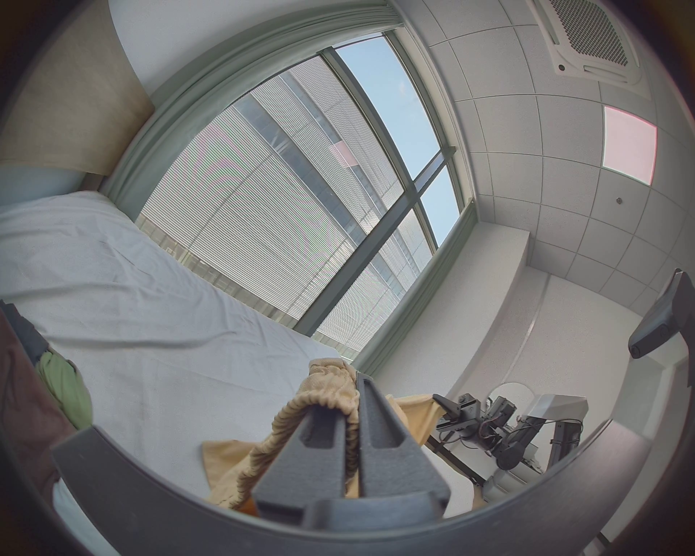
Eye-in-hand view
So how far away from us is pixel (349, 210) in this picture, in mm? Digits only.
1465

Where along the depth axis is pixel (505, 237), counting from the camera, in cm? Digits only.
206.3

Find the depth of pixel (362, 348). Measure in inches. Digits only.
76.6

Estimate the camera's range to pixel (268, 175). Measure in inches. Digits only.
40.4

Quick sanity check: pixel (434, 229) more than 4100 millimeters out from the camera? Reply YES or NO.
NO

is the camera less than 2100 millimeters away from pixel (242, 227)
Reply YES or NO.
YES

